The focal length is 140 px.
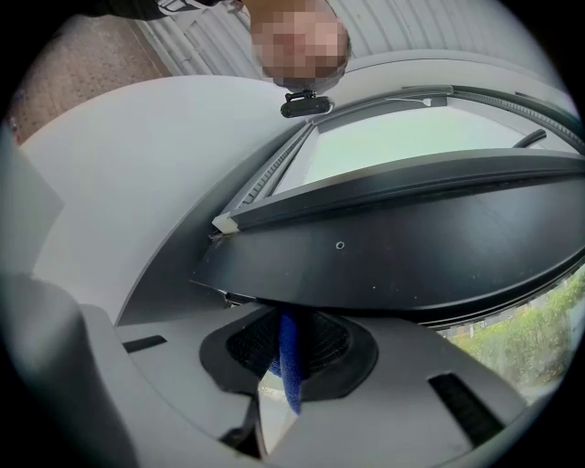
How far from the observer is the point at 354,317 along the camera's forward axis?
0.069 m

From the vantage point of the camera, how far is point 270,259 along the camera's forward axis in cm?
10.6

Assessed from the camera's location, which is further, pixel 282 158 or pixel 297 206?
pixel 282 158

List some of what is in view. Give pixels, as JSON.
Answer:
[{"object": "blue cloth", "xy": [290, 361]}]

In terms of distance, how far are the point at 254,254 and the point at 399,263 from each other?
0.107 metres

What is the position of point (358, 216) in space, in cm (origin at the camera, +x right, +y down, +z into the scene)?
(4.9, -1.0, 9.5)

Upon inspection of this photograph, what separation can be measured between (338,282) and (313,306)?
2.9cm

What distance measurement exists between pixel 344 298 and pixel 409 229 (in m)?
0.058

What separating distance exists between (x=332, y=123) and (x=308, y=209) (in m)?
0.811

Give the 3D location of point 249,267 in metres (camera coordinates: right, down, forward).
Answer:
(-0.036, 0.032, 0.110)

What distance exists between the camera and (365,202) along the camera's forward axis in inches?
3.86

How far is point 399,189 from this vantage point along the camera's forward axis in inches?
3.36

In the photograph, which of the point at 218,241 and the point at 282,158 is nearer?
the point at 218,241

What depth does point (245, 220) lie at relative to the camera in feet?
0.502

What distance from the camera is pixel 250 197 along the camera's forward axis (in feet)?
0.671

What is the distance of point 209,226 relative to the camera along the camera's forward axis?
0.572ft

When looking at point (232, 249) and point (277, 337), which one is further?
point (232, 249)

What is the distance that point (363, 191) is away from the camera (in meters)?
0.097
